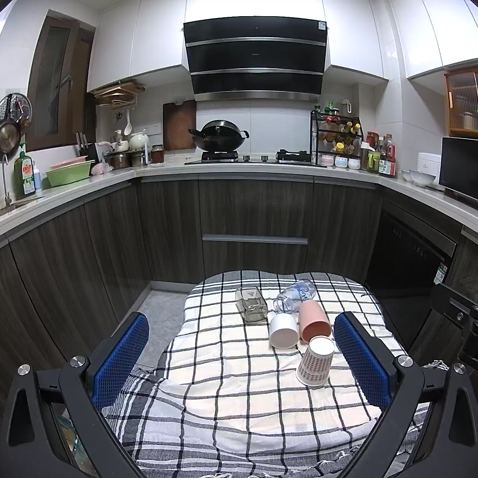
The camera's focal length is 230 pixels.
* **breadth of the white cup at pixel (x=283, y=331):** 0.06 m
